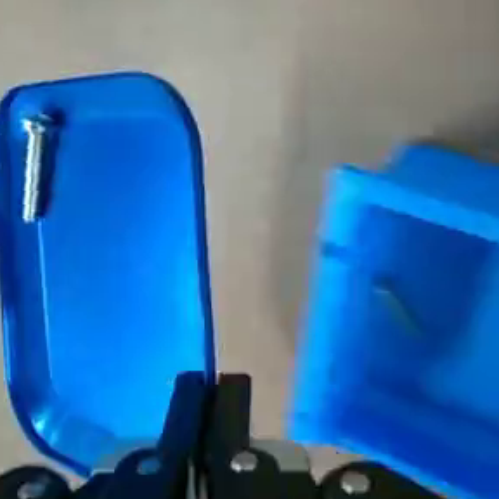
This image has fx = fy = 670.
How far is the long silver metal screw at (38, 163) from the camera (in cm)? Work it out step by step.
Real span ≈ 2.8 cm
Endpoints: (38, 115), (38, 215)
Apparent span = 215 - 115 = 100 px
Distance = focal length * real span / apparent span = 670 * 2.8 / 100 = 18.8 cm
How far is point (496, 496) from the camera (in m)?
0.306
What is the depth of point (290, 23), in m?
0.322
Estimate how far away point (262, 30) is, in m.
0.330
